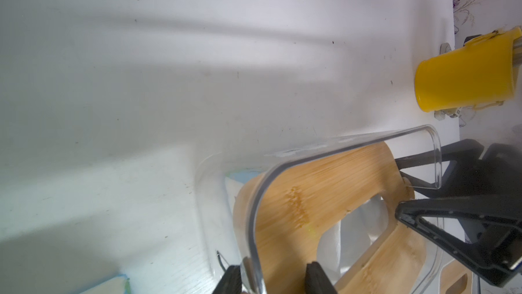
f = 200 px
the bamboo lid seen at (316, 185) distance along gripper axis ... 3.3 cm
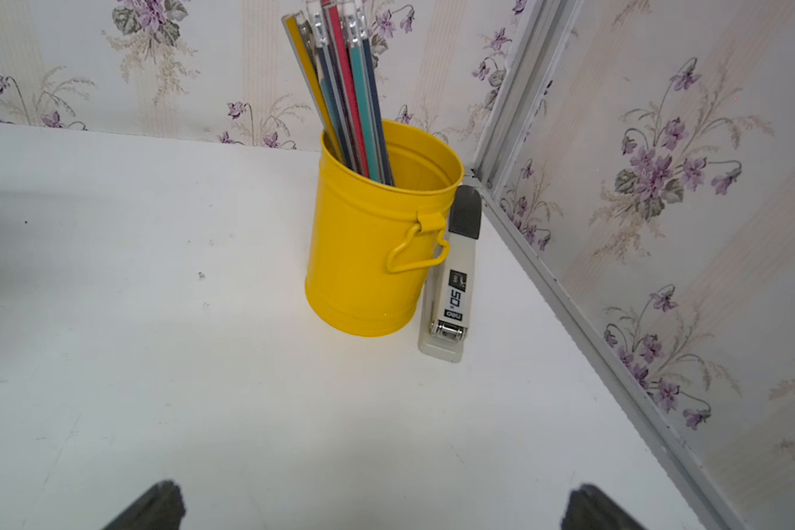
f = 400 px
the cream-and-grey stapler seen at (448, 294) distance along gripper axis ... 19.6 cm
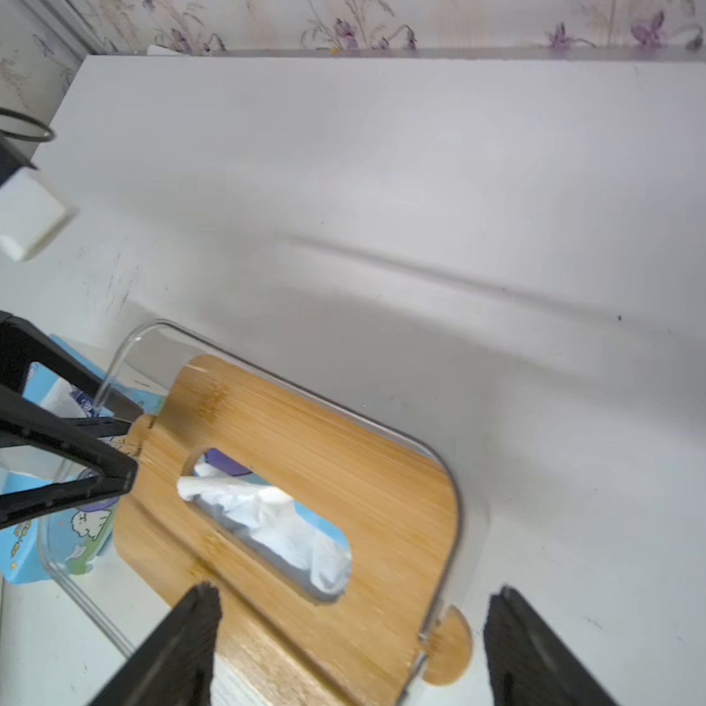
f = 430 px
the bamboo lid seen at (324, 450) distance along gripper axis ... 8.3 cm
